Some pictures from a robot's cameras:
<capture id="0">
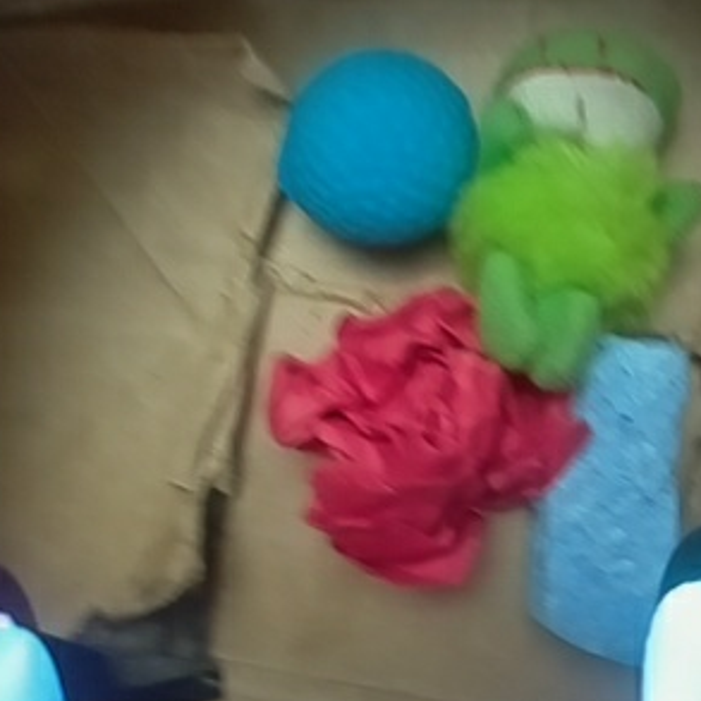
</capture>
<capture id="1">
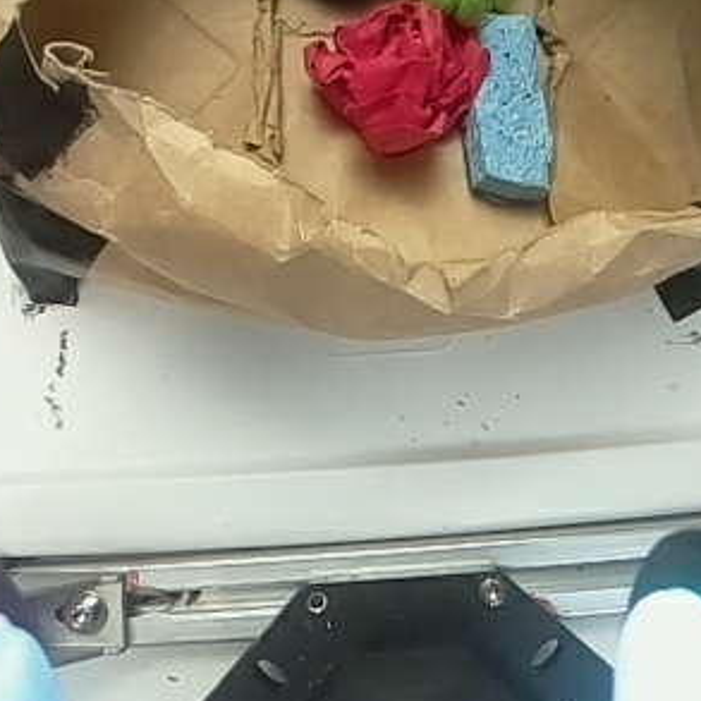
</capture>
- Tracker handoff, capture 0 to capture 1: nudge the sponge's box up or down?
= up
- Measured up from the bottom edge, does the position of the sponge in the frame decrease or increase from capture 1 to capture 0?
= decrease
